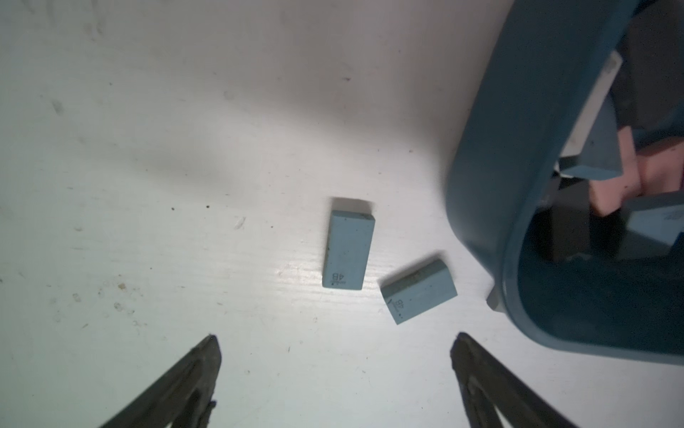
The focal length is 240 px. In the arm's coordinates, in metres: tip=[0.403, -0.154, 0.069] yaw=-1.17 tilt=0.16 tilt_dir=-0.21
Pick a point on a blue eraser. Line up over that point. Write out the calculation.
Blue eraser: at (348, 253)
Going straight down, the gripper lands at: (330, 273)
Offset right in the image ≈ 0.010 m
Offset up in the image ≈ 0.012 m
Image right, in the arm's axes = (cos(yaw), sin(yaw)) = (cos(-1.17), sin(-1.17)) = (0.390, -0.921)
Image up, in the arm's axes = (-sin(yaw), cos(yaw)) = (0.921, 0.390)
Move = offset right × image right + offset up × image up = 0.010 × (0.390, -0.921) + 0.012 × (0.921, 0.390) = (0.015, -0.005) m
Target = tip + move = (0.403, -0.154) + (0.015, -0.005) = (0.418, -0.159) m
Length of the move = √(0.015² + (-0.005)²) = 0.016 m
Lined up before moving (within 0.02 m)? 0.016 < 0.02, so yes
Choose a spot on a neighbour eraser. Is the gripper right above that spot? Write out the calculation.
Neighbour eraser: at (418, 290)
Going straight down, the gripper lands at: (330, 273)
Offset right in the image ≈ 0.056 m
Offset up in the image ≈ -0.015 m
Image right, in the arm's axes = (cos(yaw), sin(yaw)) = (cos(-1.17), sin(-1.17)) = (0.390, -0.921)
Image up, in the arm's axes = (-sin(yaw), cos(yaw)) = (0.921, 0.390)
Move = offset right × image right + offset up × image up = 0.056 × (0.390, -0.921) + (-0.015) × (0.921, 0.390) = (0.008, -0.057) m
Target = tip + move = (0.403, -0.154) + (0.008, -0.057) = (0.411, -0.211) m
Length of the move = √(0.008² + (-0.057)²) = 0.058 m
Lined up (within 0.02 m)? 0.058 ≥ 0.02, so no
